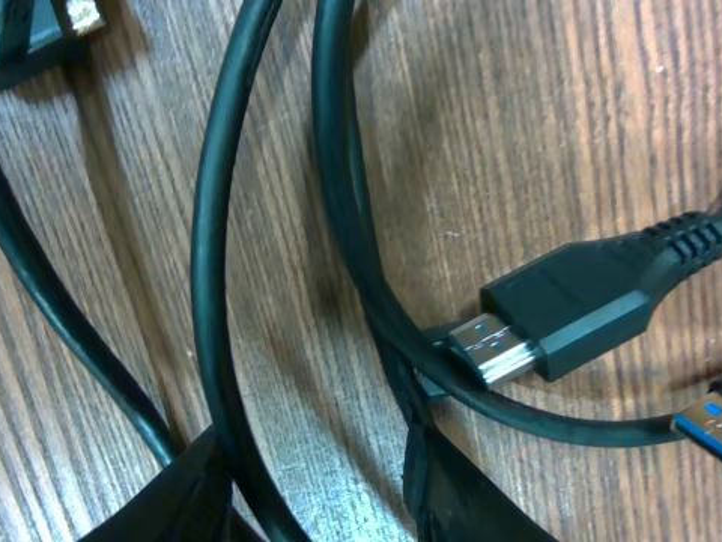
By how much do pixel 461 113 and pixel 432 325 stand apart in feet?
0.147

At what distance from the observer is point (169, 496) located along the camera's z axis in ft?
0.207

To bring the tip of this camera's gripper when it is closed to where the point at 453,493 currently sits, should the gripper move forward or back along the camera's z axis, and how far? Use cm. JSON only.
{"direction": "back", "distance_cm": 2.5}

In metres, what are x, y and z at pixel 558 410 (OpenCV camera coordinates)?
(0.045, 0.032, 0.116)

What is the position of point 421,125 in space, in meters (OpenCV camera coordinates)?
(0.012, -0.029, 0.100)

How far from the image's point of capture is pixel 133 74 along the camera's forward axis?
9.2 cm

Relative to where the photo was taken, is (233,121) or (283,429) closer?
(233,121)

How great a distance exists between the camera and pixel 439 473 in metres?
0.076

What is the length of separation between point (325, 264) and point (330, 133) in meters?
0.027

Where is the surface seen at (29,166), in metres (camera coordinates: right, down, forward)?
(-0.067, -0.021, 0.094)

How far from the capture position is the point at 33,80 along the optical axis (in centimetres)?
9.0

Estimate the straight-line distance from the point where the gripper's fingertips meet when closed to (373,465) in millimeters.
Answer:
25

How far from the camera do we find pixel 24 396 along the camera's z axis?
4.07 inches

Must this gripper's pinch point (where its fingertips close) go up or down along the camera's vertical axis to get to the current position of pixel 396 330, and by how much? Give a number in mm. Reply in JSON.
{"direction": "up", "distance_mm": 23}

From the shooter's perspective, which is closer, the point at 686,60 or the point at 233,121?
the point at 233,121

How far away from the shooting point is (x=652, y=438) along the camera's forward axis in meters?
0.111

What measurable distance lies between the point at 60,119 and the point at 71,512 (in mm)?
90

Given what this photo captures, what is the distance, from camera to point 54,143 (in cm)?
9.3

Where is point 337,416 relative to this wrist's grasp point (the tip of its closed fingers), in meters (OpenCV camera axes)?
(0.002, -0.002, 0.016)

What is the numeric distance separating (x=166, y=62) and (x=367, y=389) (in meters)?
0.080

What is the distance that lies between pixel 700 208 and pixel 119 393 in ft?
0.426

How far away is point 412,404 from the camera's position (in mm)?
108

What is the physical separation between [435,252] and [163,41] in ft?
0.226

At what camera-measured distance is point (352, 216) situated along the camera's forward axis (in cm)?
9.4
